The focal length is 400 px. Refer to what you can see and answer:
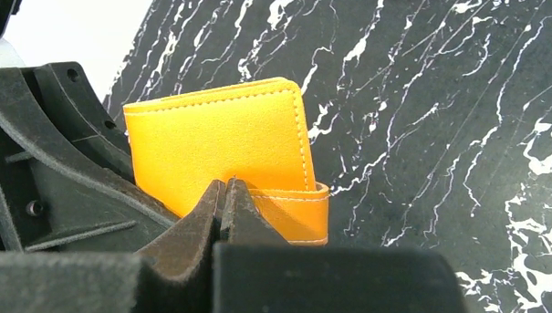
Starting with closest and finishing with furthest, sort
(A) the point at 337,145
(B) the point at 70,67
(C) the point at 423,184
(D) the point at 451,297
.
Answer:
1. (D) the point at 451,297
2. (B) the point at 70,67
3. (C) the point at 423,184
4. (A) the point at 337,145

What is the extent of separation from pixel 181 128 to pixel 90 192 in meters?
0.05

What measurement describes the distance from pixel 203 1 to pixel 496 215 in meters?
0.45

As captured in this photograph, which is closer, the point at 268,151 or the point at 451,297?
the point at 451,297

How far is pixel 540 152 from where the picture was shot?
30.9 cm

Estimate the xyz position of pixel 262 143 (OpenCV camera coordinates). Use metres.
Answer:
(-0.005, -0.005, 0.146)

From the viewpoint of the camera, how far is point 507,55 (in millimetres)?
333

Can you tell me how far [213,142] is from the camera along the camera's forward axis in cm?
15.0

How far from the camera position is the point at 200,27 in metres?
0.55

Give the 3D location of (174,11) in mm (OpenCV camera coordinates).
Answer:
(-155, -222, 585)

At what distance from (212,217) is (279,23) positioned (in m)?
0.41

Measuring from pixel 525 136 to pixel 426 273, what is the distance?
0.34m

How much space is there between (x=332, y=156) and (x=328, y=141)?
17mm

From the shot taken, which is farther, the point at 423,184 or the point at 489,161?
the point at 423,184

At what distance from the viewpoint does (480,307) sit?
312 millimetres

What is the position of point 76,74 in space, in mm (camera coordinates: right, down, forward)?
(-102, -42, 193)

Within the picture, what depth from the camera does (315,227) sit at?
0.492ft

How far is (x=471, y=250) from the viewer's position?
0.32 metres

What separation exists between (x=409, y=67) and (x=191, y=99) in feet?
0.93

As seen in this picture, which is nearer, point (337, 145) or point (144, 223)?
point (144, 223)

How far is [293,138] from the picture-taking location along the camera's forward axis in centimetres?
14.3

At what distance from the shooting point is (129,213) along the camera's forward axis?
0.528ft

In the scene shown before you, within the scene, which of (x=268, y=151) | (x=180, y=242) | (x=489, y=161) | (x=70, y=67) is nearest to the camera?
(x=180, y=242)
